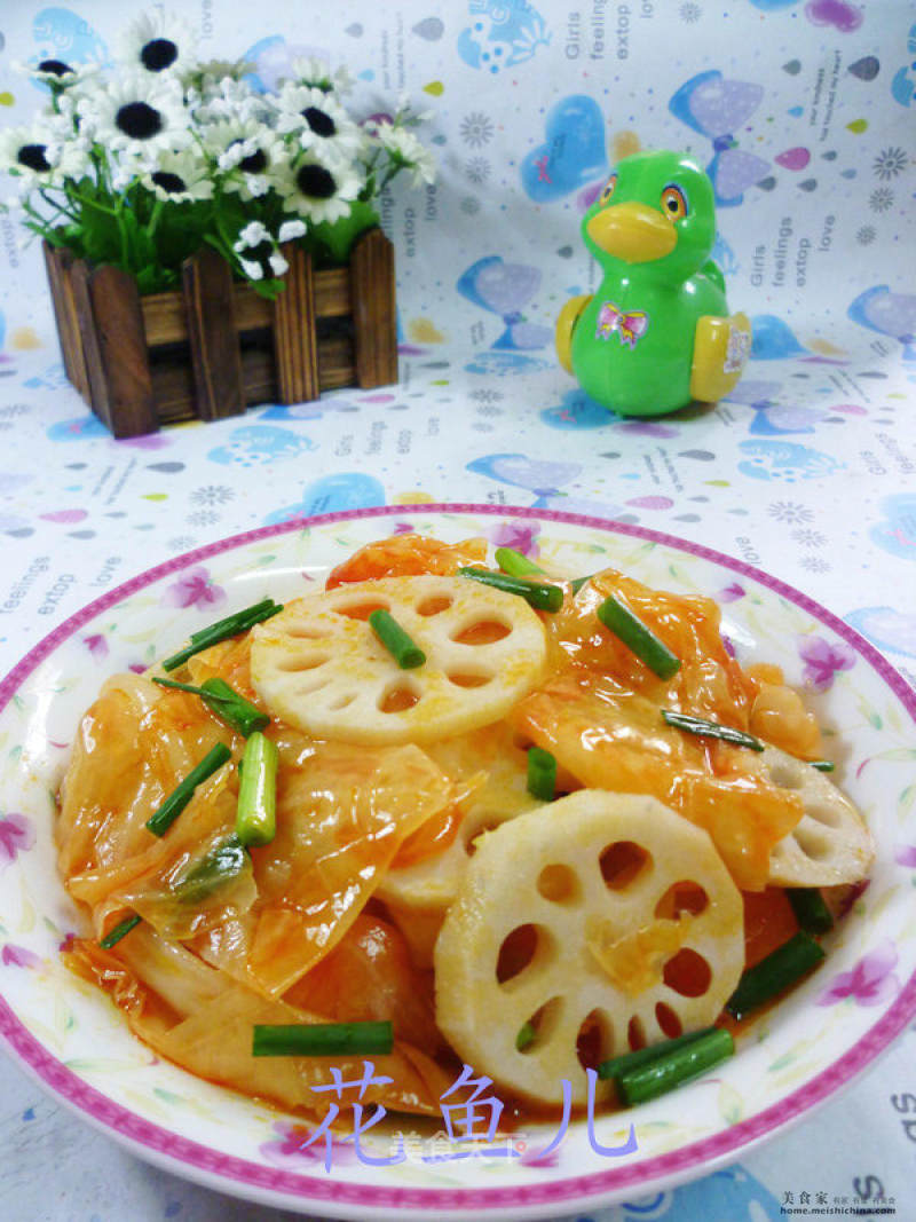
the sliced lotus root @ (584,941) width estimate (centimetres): 6.2
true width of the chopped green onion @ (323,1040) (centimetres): 0.6
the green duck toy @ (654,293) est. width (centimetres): 6.4
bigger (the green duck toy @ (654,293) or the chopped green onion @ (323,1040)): green duck toy
